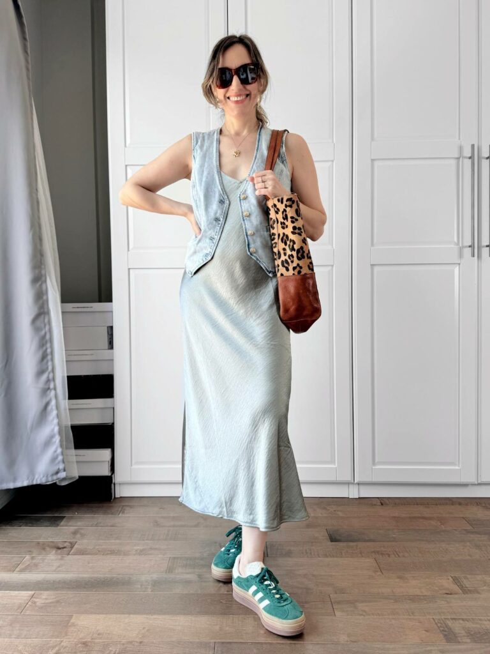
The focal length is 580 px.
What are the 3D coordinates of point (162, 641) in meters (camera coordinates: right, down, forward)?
(-0.20, 0.74, 1.38)

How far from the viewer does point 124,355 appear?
2.46 metres

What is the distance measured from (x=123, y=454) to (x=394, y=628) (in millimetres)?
1371

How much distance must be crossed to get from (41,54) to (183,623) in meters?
2.62

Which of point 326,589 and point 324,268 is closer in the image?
point 326,589

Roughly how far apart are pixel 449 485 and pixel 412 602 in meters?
1.00

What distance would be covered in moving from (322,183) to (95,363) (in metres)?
1.21

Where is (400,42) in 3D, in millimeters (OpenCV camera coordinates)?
(629, -1151, 2365)

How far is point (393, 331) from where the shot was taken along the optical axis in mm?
2420

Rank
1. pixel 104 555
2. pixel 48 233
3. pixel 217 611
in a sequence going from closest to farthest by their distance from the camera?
pixel 217 611
pixel 104 555
pixel 48 233

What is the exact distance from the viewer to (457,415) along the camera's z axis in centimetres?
243

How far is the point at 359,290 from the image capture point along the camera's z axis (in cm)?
241

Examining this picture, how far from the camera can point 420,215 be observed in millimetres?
2389

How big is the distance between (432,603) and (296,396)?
3.40ft

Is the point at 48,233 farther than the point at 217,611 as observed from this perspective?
Yes

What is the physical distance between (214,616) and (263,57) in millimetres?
2076

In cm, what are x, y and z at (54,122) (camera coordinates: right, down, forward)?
(-94, -101, 288)

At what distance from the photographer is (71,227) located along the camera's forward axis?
2910mm

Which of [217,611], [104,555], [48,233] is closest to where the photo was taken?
[217,611]

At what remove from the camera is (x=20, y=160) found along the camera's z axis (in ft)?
6.95

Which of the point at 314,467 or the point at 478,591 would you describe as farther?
the point at 314,467

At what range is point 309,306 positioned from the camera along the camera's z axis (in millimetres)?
1448

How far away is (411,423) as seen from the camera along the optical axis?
243 cm
